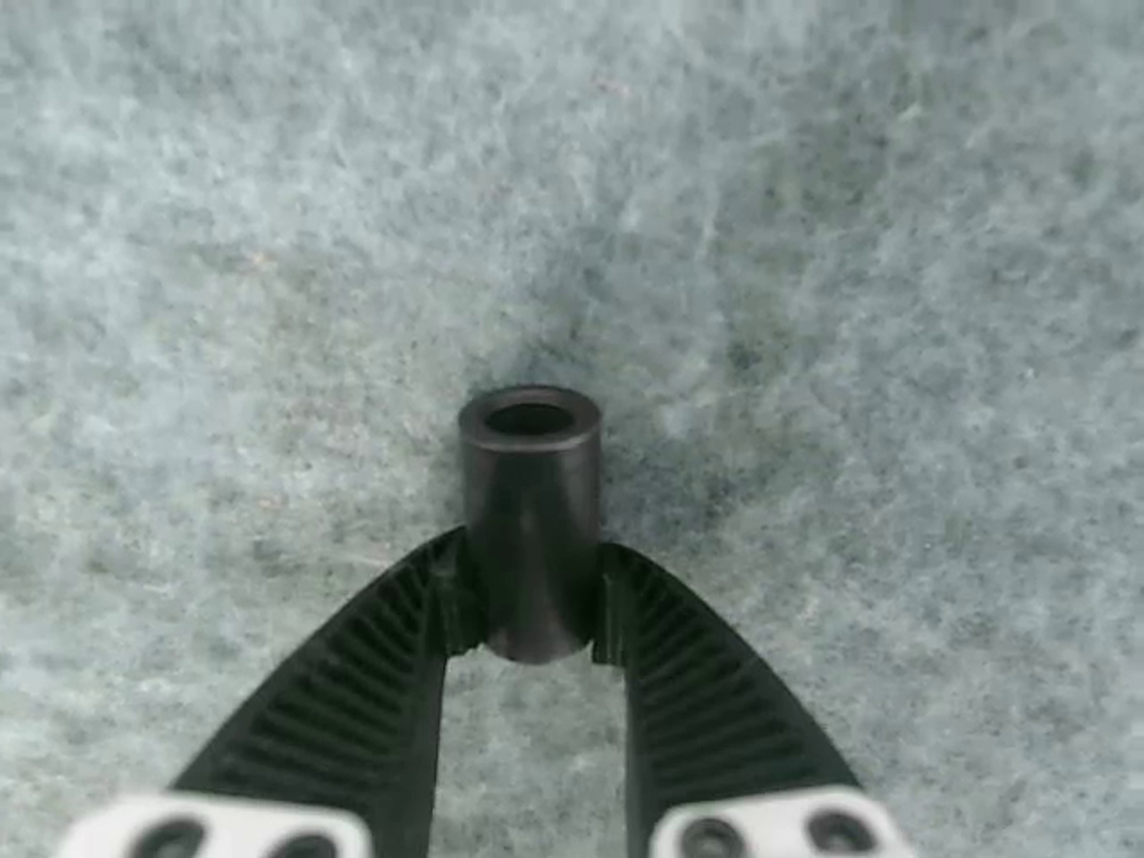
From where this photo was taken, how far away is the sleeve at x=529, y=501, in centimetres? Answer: About 10.3 centimetres
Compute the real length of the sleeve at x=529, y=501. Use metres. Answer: About 0.040 metres
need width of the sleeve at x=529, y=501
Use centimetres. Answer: About 1.8 centimetres
